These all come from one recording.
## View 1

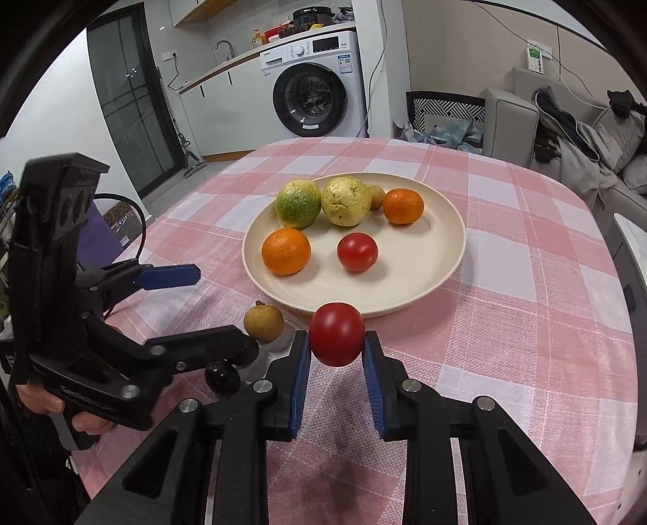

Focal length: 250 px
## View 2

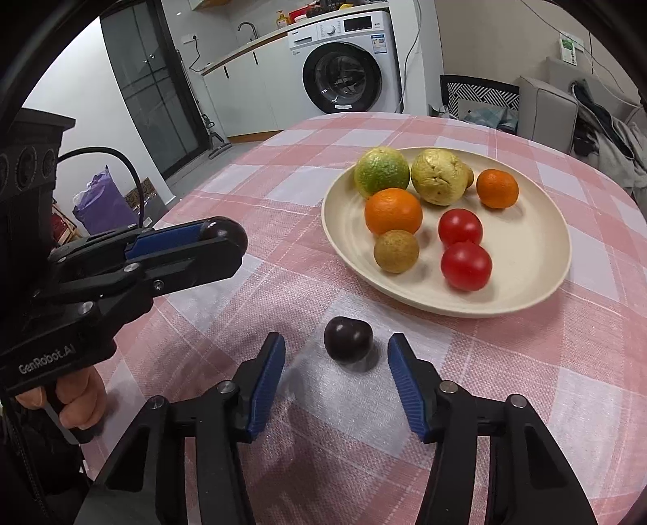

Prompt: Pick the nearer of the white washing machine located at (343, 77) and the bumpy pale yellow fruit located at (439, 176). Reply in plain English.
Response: The bumpy pale yellow fruit is closest.

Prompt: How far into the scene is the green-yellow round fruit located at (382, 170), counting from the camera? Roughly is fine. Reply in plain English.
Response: The depth is 174 millimetres.

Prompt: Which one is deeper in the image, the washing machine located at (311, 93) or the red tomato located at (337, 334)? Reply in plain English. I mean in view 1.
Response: It's the washing machine.

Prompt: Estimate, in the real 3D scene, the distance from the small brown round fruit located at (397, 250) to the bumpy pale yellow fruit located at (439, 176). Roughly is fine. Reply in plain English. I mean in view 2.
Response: About 75 millimetres, straight-line.

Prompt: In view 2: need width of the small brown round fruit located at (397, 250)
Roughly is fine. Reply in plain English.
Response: It measures about 28 millimetres.

